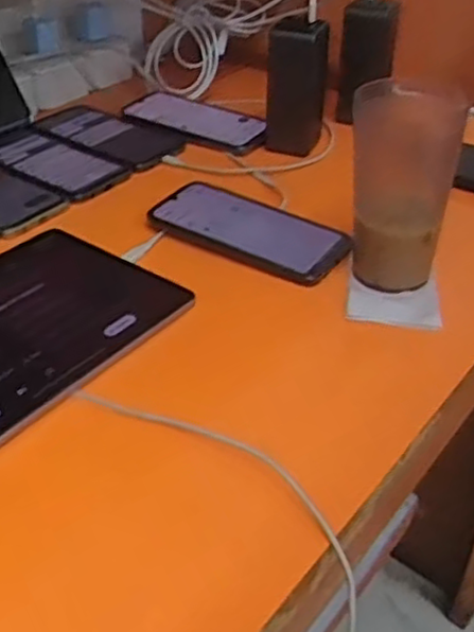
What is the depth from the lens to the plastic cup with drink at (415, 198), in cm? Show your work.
Opposite edges: (415, 88), (376, 290)
Real span parallel to the image plane ≈ 16.0 cm
Span in the image = √((415 - 376)² + (290 - 88)²) = 206 px
Focal length ≈ 730 px
Depth = focal length × real span / span in the image = 730 × 16.0 / 206 = 56.7 cm
